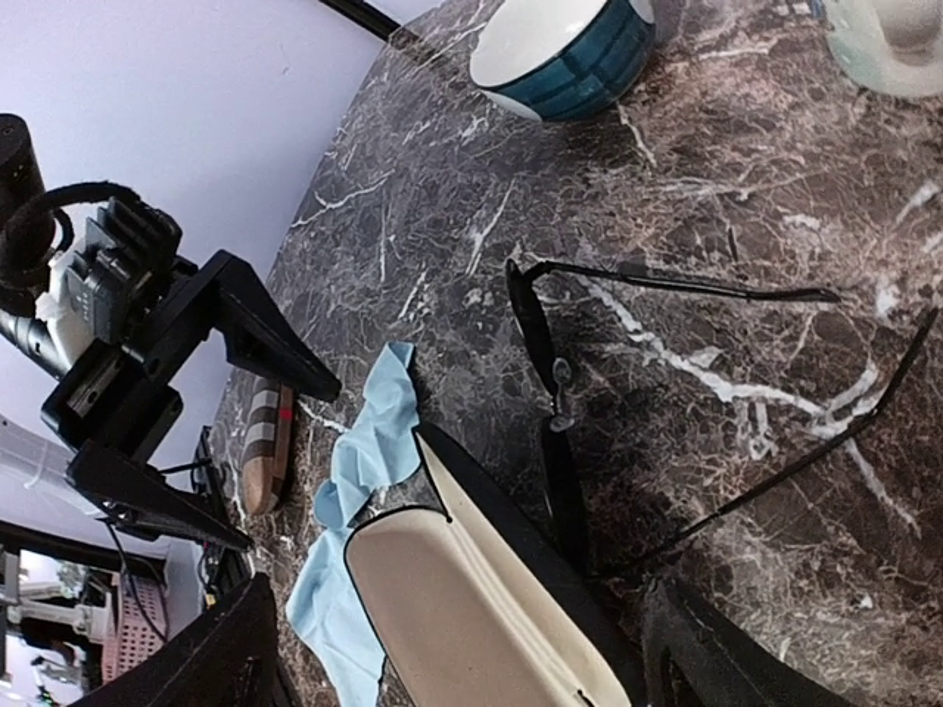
Relative to the end effector, the sunglasses seen at column 548, row 386 falls on the right.
Centering the tool tip on the case seen at column 472, row 604 calls for a sideways translation of 0.6 centimeters to the right.
To be level with the sunglasses seen at column 548, row 386, the gripper must still advance 13.9 centimeters.
